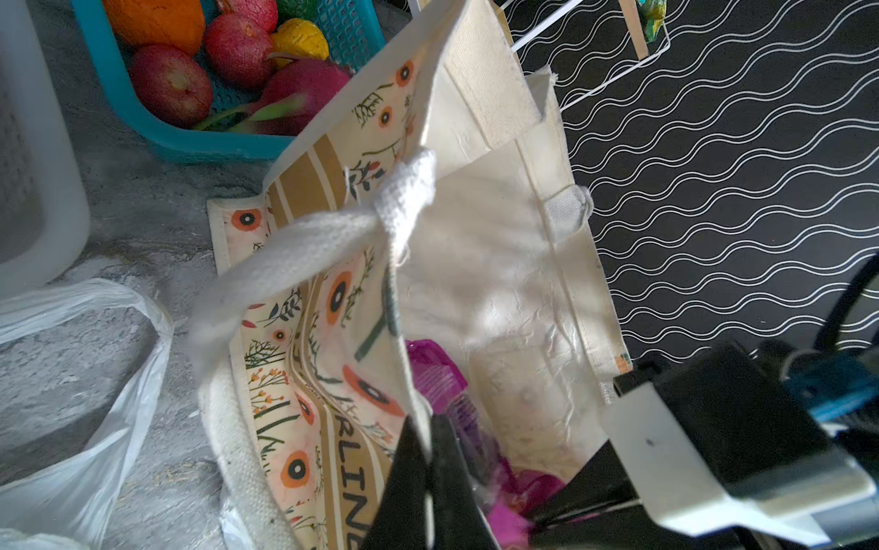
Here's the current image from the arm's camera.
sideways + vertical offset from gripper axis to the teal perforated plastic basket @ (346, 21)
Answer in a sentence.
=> It's 3.9 inches left and 6.3 inches up in the gripper's frame.
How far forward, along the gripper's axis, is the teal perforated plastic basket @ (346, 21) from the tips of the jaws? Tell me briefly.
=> About 15.6 inches, forward only.
